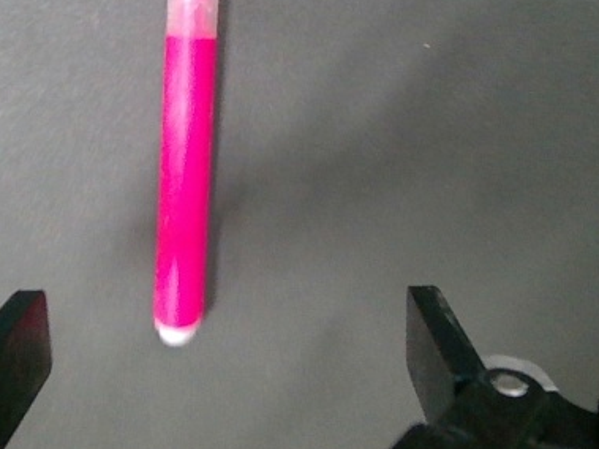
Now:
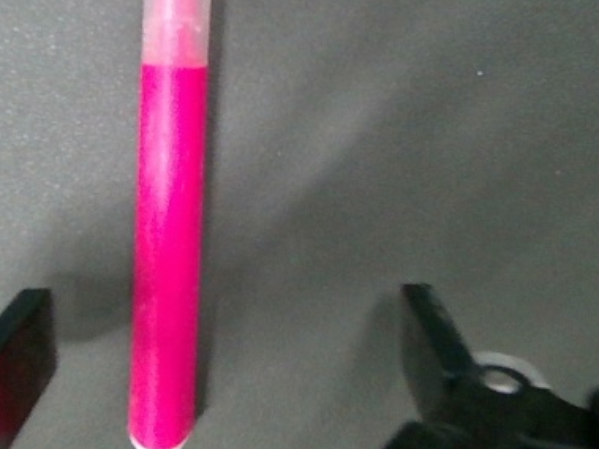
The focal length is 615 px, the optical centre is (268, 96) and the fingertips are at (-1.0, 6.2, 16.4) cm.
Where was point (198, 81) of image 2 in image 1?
[209, 49]
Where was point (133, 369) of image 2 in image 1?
[158, 272]
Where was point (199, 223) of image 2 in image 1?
[209, 156]
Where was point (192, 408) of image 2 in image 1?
[204, 300]
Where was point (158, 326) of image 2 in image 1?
[179, 232]
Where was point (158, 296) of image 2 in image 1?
[179, 210]
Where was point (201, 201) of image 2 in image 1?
[211, 140]
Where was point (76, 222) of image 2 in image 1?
[114, 157]
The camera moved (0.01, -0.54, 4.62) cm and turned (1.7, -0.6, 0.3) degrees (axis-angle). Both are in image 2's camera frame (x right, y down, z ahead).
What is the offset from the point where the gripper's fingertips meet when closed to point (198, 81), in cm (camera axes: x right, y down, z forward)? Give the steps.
Match in image 1: (209, 49)
Lens distortion: small
Without the rotation = (209, 49) rotated by (-1.7, 0.6, -0.3) degrees = (215, 68)
Disparity in x = 215 - 198 = 17 px
Pixels from centre = 215 - 268 = -53 px
Depth = (focal length * move right - pixels from centre * move ahead) / disparity = (615 * 0.01 - (-53) * 4.62) / 17 = (6.15 - (-244.86)) / 17 = 251.01 / 17 = 14.8 cm
Right of the camera = (x - centre x) * depth / focal length = (198 - 268) * 14.8 / 615 = -1.7 cm
Down from the camera = (y - centre y) * depth / focal length = (81 - 96) * 14.8 / 615 = -0.4 cm
From the fingertips = (right, down, depth) - fingertips = (-1.7, -0.4, 14.8) - (-1.0, 6.2, 16.4) = (-0.7, -6.6, -1.6) cm
Between the fingers? no
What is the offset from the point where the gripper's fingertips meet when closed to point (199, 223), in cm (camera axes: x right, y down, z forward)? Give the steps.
Match in image 1: (209, 156)
Lens distortion: small
Without the rotation = (209, 156) rotated by (-1.7, 0.6, -0.3) degrees = (216, 175)
Disparity in y = 175 - 223 = -48 px
Pixels from centre = 175 - 96 = 79 px
Depth = (focal length * move down - pixels from centre * move ahead) / disparity = (615 * (-0.54) - 79 * 4.62) / (-48) = (-332.1 - 364.98) / (-48) = -697.08 / (-48) = 14.5 cm
Right of the camera = (x - centre x) * depth / focal length = (199 - 268) * 14.5 / 615 = -1.6 cm
Down from the camera = (y - centre y) * depth / focal length = (223 - 96) * 14.5 / 615 = 3.0 cm
From the fingertips = (right, down, depth) - fingertips = (-1.6, 3.0, 14.5) - (-1.0, 6.2, 16.4) = (-0.6, -3.2, -1.9) cm
Between the fingers? no
